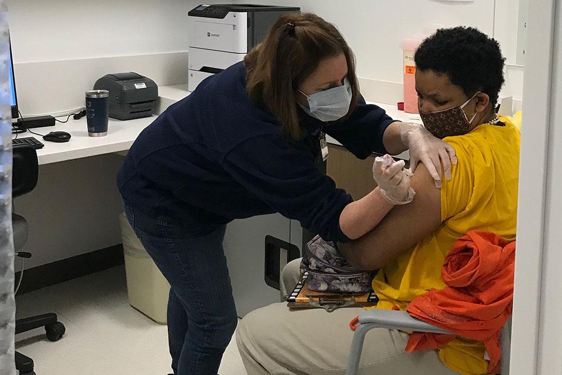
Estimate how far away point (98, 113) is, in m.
2.641
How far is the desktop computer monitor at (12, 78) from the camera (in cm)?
269.3
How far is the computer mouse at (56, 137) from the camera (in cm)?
257.0
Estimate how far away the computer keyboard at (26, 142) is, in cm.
245.1
